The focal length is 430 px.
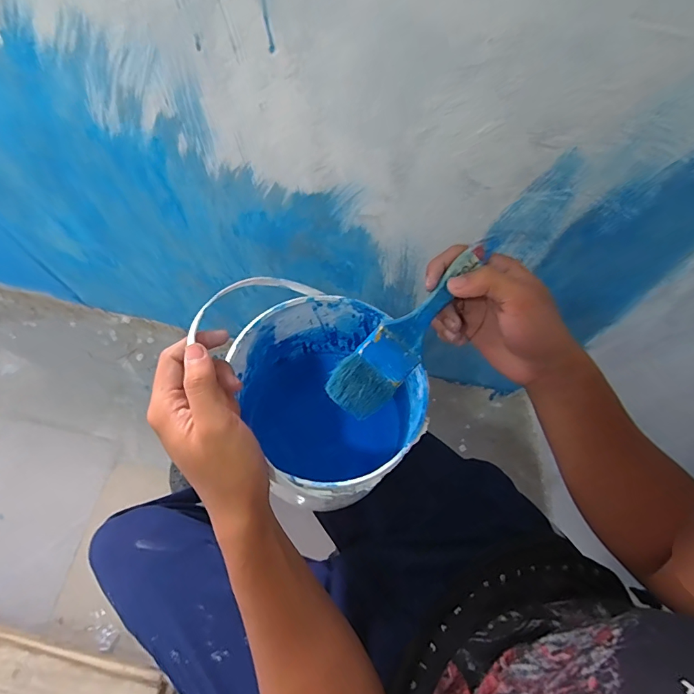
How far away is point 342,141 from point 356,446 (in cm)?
35.4

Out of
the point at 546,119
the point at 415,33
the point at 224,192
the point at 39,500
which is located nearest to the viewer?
the point at 415,33

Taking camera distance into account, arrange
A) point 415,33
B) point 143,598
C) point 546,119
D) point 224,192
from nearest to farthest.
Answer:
point 415,33 < point 546,119 < point 143,598 < point 224,192

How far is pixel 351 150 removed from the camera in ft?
1.680

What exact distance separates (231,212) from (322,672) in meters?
0.594

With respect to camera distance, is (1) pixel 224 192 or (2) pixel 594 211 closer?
(2) pixel 594 211

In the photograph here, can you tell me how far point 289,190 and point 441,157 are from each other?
0.212 m

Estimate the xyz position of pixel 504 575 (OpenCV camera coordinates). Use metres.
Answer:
(0.163, 0.236, 0.447)

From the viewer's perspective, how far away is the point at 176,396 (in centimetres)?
31.1

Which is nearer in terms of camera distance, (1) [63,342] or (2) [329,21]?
(2) [329,21]

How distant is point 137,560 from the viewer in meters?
0.489

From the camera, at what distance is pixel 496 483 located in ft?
1.774

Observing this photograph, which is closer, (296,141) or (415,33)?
(415,33)

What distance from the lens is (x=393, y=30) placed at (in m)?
0.383

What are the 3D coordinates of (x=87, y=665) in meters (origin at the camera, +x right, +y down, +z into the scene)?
(-0.498, 0.611, 0.830)

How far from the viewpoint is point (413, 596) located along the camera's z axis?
45.3cm

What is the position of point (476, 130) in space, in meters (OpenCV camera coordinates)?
(0.138, -0.231, 0.460)

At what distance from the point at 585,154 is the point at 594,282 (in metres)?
0.229

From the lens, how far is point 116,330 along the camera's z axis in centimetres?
117.4

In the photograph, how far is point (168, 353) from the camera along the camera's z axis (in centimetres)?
32.4

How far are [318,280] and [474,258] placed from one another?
0.499m

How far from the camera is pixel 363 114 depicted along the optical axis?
1.529 ft

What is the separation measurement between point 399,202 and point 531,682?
0.513m
